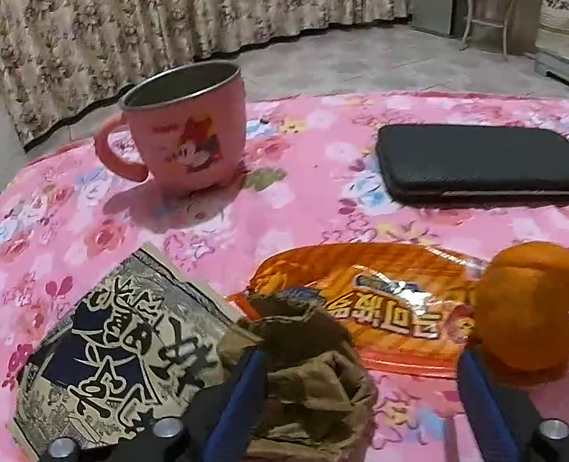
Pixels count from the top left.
Q: How much further away from here is the point at (44, 263) than the point at (415, 406)? Use a full sentence.
A: The distance from the camera to the point at (44, 263) exceeds that to the point at (415, 406) by 4.0 inches.
Q: Which of these two is further from the camera: the pink mug, the point at (522, 84)? Use a full sentence.
A: Of the two, the pink mug and the point at (522, 84), the farther is the point at (522, 84).
